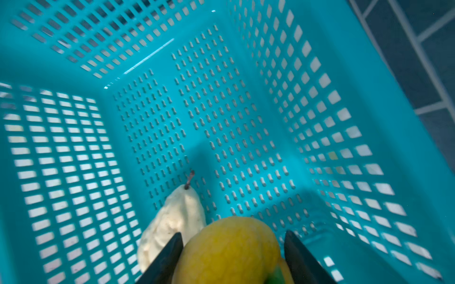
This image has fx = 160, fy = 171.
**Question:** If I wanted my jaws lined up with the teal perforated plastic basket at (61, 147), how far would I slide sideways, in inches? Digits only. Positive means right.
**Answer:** -6.8

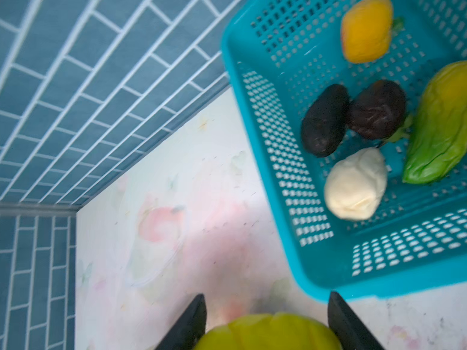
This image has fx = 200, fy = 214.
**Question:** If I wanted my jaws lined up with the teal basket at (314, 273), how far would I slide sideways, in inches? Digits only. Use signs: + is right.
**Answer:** 2.0

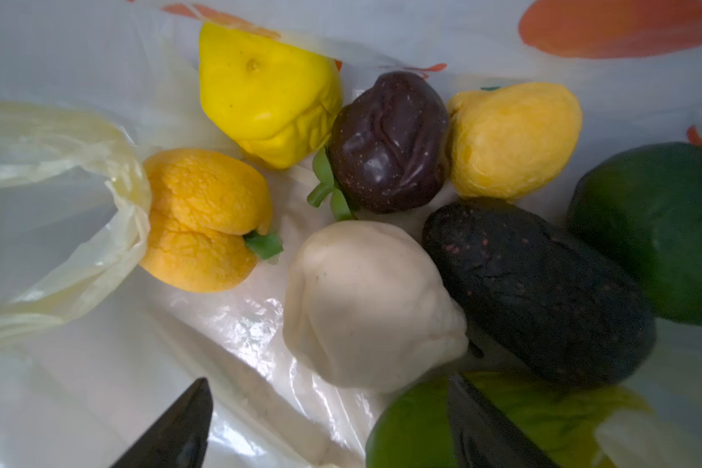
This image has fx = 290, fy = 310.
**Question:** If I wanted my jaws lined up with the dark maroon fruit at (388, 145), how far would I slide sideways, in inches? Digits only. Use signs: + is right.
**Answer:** 1.1

